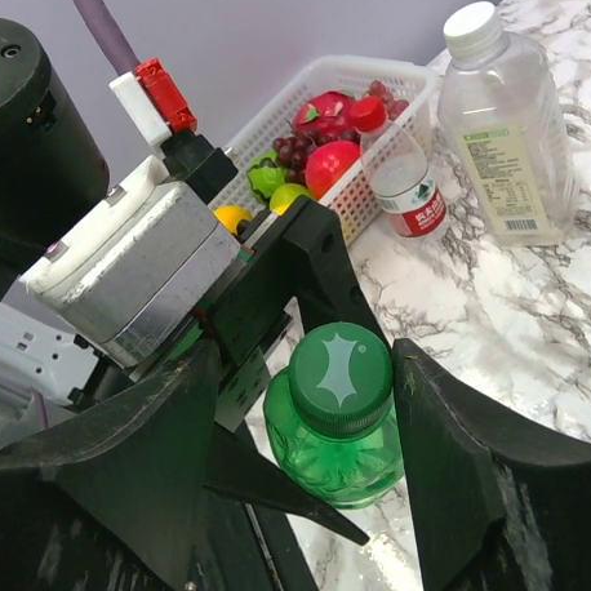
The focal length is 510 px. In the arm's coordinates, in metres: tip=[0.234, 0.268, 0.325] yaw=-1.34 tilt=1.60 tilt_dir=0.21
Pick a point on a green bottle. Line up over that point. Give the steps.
Green bottle: pixel (328, 407)
Spot straight below the gripper: (522, 569)
Error right in the image ≈ 0.007 m (as if seen from straight overhead; perspective puts the point's pixel left of the landing spot)
Error up in the image ≈ -0.019 m (as if seen from straight overhead; perspective puts the point's pixel above the landing spot)
Image right, in the arm's axes = (cos(yaw), sin(yaw)) = (cos(-1.34), sin(-1.34)) = (0.229, -0.973)
Image up, in the arm's axes = (-sin(yaw), cos(yaw)) = (0.973, 0.229)
Move = error right * image right + error up * image up = 0.007 * (0.229, -0.973) + (-0.019) * (0.973, 0.229) = (-0.017, -0.011) m
Goal = tip + move = (0.234, 0.268) + (-0.017, -0.011) = (0.217, 0.257) m
Length of the move = sqrt((-0.017)^2 + (-0.011)^2) = 0.02025 m
Lined up to begin with (within 0.02 m)? 0.02025 >= 0.02, so no
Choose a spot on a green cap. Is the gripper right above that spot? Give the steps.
Green cap: pixel (340, 370)
Spot straight below the gripper: (522, 569)
Error right in the image ≈ 0.011 m (as if seen from straight overhead; perspective puts the point's pixel left of the landing spot)
Error up in the image ≈ -0.011 m (as if seen from straight overhead; perspective puts the point's pixel above the landing spot)
Image right, in the arm's axes = (cos(yaw), sin(yaw)) = (cos(-1.34), sin(-1.34)) = (0.229, -0.973)
Image up, in the arm's axes = (-sin(yaw), cos(yaw)) = (0.973, 0.229)
Move = error right * image right + error up * image up = 0.011 * (0.229, -0.973) + (-0.011) * (0.973, 0.229) = (-0.008, -0.013) m
Goal = tip + move = (0.234, 0.268) + (-0.008, -0.013) = (0.226, 0.255) m
Length of the move = sqrt((-0.008)^2 + (-0.013)^2) = 0.015 m
Lined up (within 0.02 m)? 0.015 < 0.02, so yes
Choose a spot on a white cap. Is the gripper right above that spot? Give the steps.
White cap: pixel (471, 30)
Spot straight below the gripper: (522, 569)
Error right in the image ≈ 0.089 m (as if seen from straight overhead; perspective puts the point's pixel left of the landing spot)
Error up in the image ≈ 0.284 m
Image right, in the arm's axes = (cos(yaw), sin(yaw)) = (cos(-1.34), sin(-1.34)) = (0.229, -0.973)
Image up, in the arm's axes = (-sin(yaw), cos(yaw)) = (0.973, 0.229)
Move = error right * image right + error up * image up = 0.089 * (0.229, -0.973) + 0.284 * (0.973, 0.229) = (0.297, -0.022) m
Goal = tip + move = (0.234, 0.268) + (0.297, -0.022) = (0.531, 0.246) m
Length of the move = sqrt(0.297^2 + (-0.022)^2) = 0.298 m
Lined up (within 0.02 m)? 0.298 >= 0.02, so no
